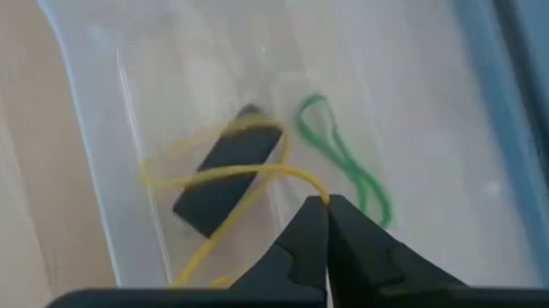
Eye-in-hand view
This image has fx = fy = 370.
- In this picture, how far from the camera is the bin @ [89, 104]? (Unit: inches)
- 6.8 in.
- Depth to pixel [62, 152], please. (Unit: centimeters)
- About 16.8 cm.
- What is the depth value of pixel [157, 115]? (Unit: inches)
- About 7.0 in from the camera.
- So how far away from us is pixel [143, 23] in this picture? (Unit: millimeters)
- 183 mm from the camera.
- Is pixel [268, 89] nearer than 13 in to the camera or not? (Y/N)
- Y
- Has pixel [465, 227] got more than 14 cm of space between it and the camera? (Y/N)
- Y
